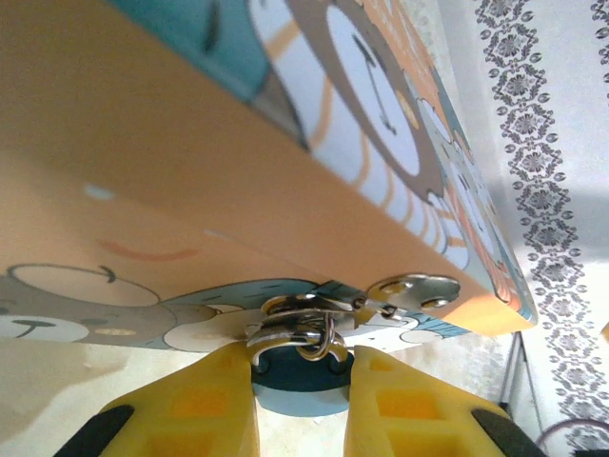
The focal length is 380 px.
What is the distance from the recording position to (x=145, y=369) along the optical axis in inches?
4.58

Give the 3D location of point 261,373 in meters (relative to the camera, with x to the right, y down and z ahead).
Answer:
(-0.008, 0.031, 0.081)

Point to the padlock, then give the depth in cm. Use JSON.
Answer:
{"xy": [300, 383], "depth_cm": 8.5}

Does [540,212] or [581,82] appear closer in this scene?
[581,82]

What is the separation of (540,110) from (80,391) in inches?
25.78

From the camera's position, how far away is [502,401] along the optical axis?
18.53 inches

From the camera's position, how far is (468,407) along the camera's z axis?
0.064 m

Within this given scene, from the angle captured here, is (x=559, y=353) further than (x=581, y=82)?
Yes

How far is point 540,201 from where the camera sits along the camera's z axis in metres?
0.577

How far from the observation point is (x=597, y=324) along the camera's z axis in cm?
57.0

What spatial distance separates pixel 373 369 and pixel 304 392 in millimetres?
17

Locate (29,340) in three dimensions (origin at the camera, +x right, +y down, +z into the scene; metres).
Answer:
(-0.068, 0.028, 0.094)

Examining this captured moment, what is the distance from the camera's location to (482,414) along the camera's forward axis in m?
0.062

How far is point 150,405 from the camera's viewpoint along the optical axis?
6.4 centimetres

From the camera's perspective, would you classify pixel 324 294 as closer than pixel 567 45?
Yes

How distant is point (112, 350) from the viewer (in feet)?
0.360

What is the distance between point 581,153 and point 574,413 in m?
0.424

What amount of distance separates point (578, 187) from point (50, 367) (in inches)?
26.13
